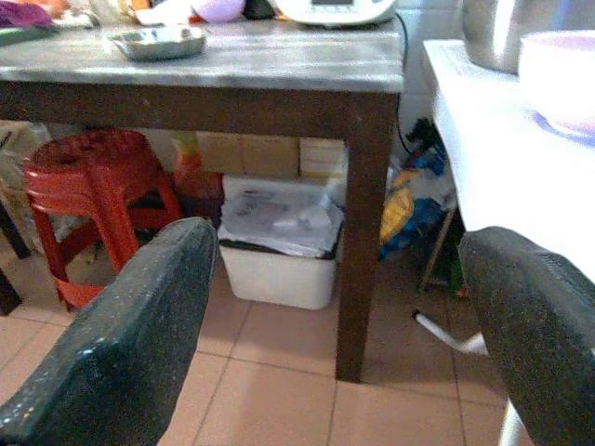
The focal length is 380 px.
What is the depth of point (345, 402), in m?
0.866
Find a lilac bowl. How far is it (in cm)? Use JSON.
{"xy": [556, 60], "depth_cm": 28.4}
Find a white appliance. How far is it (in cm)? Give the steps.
Location: (327, 13)
Endpoints: (283, 13), (393, 13)
Size in pixels = 393 - 283 = 110 px
Physical size ≈ 23.7 cm
Distance = focal length · physical size / size in pixels = 380 · 23.7 / 110 = 81.9 cm
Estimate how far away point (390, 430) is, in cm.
81.5
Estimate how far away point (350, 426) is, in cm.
82.5
